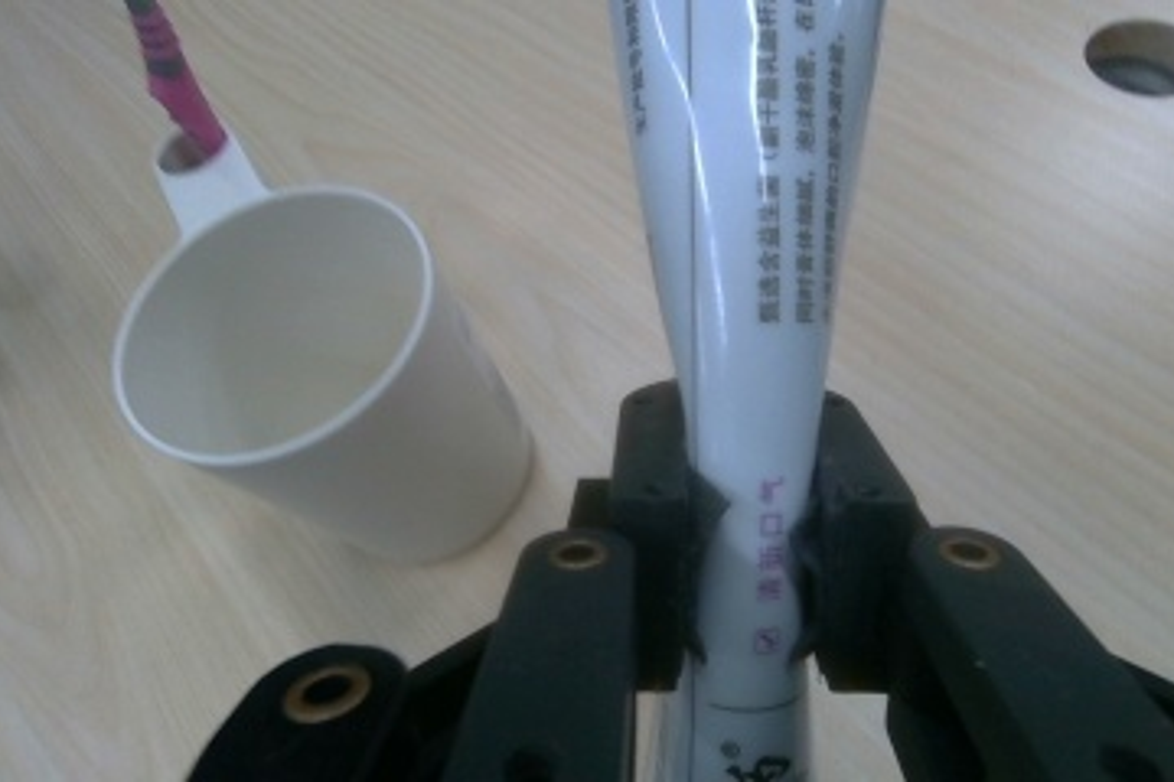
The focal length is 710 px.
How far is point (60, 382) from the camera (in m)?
0.29
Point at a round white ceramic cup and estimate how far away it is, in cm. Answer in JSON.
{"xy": [308, 379], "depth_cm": 21.6}
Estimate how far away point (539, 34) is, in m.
0.36
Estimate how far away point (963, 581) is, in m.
0.07
